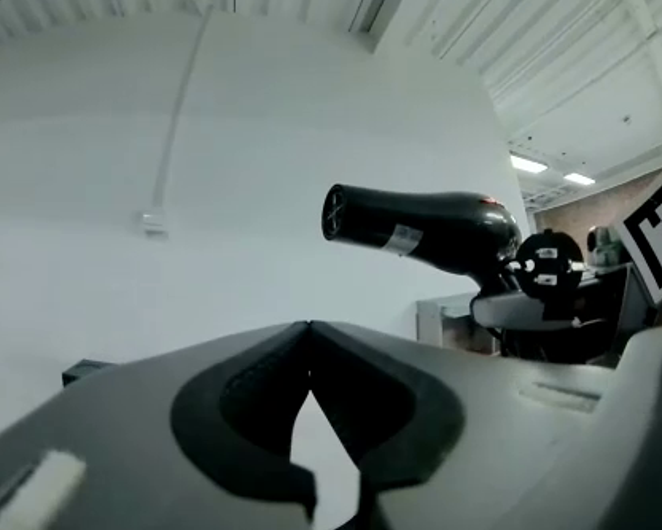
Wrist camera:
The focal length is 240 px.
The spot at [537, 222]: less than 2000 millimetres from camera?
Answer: no
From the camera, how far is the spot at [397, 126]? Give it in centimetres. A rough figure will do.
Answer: around 106 centimetres
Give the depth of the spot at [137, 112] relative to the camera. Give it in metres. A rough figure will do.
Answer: around 0.68 metres
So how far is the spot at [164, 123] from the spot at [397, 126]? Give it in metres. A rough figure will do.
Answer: around 1.09 metres
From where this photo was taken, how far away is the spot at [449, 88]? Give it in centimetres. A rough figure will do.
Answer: around 125 centimetres
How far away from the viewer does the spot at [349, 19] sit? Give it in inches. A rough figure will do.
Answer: around 38 inches
